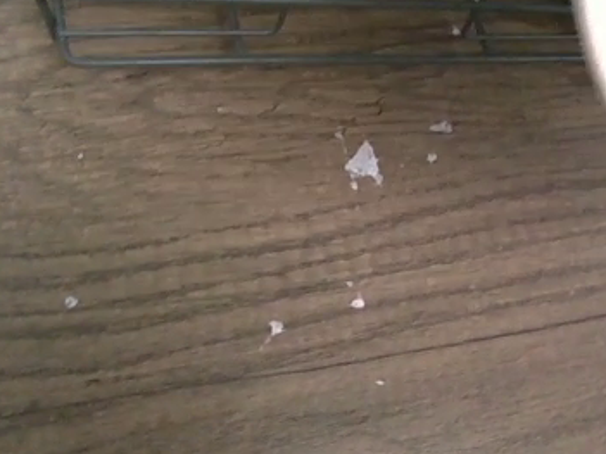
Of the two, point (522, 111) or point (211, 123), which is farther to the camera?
point (522, 111)

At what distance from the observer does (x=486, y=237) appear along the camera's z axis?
0.276m

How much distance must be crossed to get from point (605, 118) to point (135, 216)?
22.3 cm

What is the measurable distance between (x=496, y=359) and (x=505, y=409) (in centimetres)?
1.9

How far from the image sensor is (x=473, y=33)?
1.038ft

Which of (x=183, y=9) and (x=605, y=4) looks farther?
(x=183, y=9)

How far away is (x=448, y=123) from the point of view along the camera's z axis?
11.53 inches

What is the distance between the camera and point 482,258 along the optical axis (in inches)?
10.71

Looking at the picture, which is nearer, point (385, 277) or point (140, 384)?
point (140, 384)

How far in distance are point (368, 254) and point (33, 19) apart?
0.496 ft

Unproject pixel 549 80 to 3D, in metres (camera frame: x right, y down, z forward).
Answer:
(0.117, -0.069, 0.319)

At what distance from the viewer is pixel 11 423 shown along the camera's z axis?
0.674ft

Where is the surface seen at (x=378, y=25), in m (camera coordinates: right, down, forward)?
(0.034, -0.088, 0.303)

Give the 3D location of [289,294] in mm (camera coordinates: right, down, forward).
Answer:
(-5, 25, 245)

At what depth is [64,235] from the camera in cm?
23.2

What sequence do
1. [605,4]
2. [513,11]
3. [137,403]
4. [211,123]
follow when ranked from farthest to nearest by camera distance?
[513,11], [211,123], [137,403], [605,4]

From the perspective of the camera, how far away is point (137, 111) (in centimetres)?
25.6

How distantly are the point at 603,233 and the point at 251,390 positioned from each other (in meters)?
0.173

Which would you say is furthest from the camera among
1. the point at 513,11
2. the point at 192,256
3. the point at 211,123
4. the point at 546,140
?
the point at 513,11

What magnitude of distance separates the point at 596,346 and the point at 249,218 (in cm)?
15.2

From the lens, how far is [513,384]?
0.254 meters

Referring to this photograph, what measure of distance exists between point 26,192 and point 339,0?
0.149m

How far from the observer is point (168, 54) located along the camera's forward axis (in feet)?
0.881
